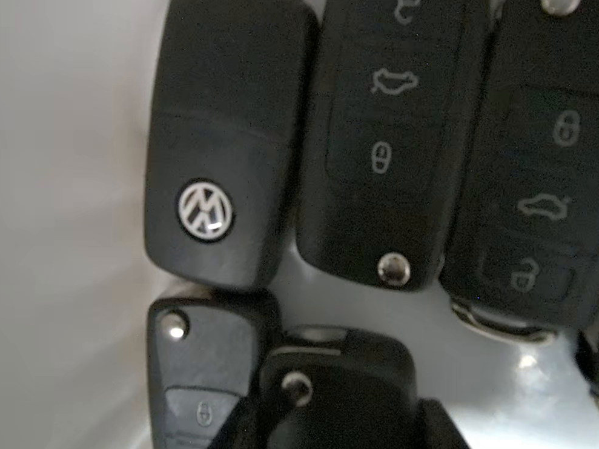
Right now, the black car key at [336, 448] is 12 millimetres from the gripper tips.
